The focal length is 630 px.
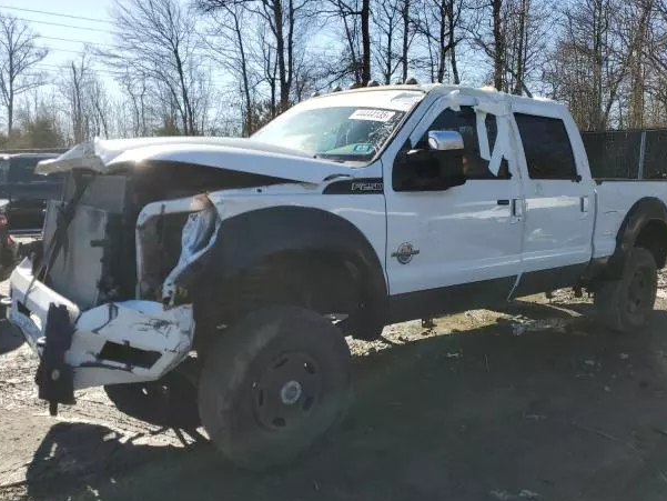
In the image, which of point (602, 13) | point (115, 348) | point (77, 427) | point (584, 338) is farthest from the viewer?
point (602, 13)

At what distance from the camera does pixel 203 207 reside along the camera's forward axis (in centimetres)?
302

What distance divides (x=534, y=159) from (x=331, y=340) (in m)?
2.62

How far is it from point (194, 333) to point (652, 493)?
2.53 metres

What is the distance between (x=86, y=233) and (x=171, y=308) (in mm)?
924

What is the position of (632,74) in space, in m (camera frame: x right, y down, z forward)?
(11.34, -6.66, 23.61)

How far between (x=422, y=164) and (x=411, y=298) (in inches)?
33.9

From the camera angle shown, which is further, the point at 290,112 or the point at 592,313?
the point at 592,313

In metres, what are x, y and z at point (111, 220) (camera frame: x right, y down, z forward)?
(-1.13, -0.15, 3.19)

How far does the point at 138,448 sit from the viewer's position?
12.4 ft

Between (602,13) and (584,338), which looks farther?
(602,13)

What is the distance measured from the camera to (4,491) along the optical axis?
325cm

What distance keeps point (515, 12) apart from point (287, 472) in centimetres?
2382

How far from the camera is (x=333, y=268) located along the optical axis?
386cm

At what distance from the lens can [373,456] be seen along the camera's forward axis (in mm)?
3689

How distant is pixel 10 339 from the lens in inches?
243

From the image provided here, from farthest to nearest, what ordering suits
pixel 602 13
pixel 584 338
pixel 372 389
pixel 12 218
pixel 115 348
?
pixel 602 13 → pixel 12 218 → pixel 584 338 → pixel 372 389 → pixel 115 348

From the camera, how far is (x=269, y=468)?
133 inches

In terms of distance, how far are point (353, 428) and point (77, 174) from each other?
91.1 inches

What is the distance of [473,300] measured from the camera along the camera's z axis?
4589 mm

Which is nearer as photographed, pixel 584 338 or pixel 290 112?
pixel 290 112

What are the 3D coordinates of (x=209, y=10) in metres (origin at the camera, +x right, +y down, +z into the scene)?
(-5.09, -9.81, 25.60)

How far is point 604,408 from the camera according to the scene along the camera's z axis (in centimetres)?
448
